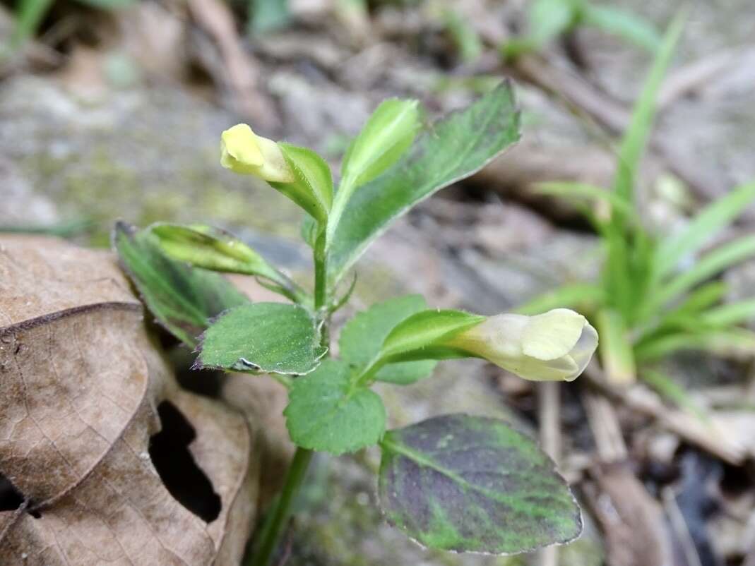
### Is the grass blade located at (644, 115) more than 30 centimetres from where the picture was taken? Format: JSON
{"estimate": false}

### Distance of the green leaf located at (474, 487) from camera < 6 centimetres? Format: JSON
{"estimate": false}

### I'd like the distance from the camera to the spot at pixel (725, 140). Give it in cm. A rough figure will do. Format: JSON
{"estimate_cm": 35}

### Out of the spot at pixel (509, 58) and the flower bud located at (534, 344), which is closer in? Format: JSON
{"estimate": "flower bud located at (534, 344)"}

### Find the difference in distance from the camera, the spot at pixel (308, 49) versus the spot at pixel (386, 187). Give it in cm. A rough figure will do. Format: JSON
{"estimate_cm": 22}

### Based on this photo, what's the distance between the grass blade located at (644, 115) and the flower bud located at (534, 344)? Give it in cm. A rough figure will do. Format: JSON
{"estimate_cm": 17}

